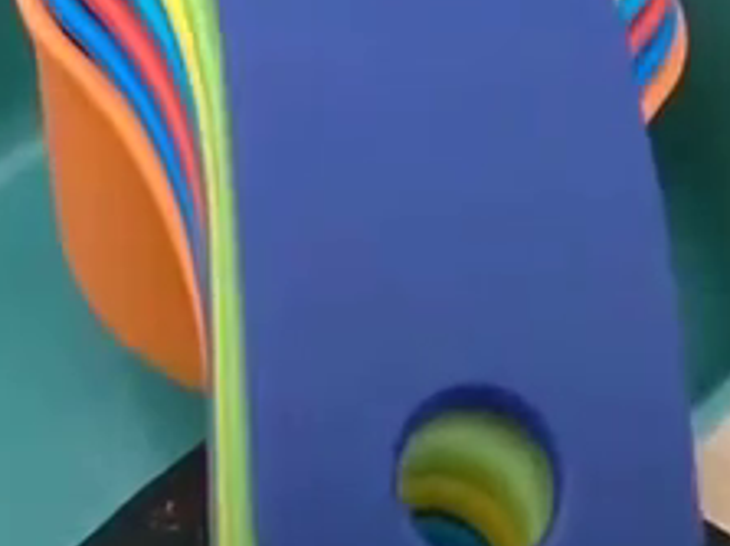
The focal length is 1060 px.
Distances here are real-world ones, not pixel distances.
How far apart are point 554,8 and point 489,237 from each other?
2.3cm

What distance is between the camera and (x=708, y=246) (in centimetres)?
19.2

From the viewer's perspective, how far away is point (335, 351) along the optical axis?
7.5 cm

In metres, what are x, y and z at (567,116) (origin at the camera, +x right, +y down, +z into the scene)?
(0.016, -0.012, 0.086)

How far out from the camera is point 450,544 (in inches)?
3.15

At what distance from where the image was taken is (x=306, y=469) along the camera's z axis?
0.071 meters

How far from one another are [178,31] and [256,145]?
0.017 metres

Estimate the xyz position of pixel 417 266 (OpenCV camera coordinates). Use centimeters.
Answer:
(0.4, 0.0, 7.8)

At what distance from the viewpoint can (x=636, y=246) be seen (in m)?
0.082

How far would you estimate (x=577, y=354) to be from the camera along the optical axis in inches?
3.03

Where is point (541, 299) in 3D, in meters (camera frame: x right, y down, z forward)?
(0.013, 0.002, 0.079)

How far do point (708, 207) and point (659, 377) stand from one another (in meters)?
0.124

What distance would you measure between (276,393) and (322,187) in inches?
0.64

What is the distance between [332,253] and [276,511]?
19mm

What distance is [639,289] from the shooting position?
8.0cm

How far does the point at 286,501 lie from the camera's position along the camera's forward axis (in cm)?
7.0

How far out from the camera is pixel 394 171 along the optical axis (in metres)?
0.081
